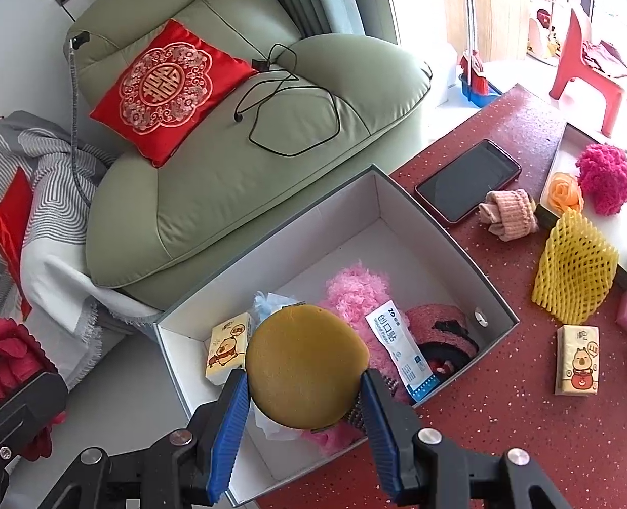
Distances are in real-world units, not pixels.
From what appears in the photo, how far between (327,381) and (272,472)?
0.259 m

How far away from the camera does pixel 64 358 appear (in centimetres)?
73.4

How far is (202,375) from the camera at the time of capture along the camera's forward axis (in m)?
0.313

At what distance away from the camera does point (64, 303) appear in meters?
0.618

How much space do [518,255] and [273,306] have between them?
0.293 meters

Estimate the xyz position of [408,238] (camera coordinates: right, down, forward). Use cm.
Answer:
(10.8, -2.0, 34.4)

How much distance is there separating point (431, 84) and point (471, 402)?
0.675 meters

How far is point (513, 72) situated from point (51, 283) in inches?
83.48

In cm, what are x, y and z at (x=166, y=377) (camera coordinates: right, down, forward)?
(-54.0, 43.7, 98.5)

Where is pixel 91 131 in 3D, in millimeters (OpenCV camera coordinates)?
(-913, -562, 996)

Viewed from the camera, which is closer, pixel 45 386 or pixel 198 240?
pixel 45 386

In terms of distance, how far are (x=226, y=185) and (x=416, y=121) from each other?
1.540 ft

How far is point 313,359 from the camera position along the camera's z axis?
11.4cm

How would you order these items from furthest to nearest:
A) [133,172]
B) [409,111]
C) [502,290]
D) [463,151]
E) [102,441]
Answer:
[102,441] → [133,172] → [409,111] → [463,151] → [502,290]

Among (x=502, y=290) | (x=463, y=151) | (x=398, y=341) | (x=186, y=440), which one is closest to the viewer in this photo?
(x=186, y=440)

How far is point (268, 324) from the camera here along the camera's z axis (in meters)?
0.119

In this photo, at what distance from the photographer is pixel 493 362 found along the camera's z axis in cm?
27.5

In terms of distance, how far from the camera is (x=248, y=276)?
0.326 meters

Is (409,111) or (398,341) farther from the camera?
(409,111)

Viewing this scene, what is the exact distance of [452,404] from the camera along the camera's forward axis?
0.268m

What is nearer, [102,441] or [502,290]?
[502,290]

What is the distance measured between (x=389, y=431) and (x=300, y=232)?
0.843 feet

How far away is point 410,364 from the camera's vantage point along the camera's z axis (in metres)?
0.250
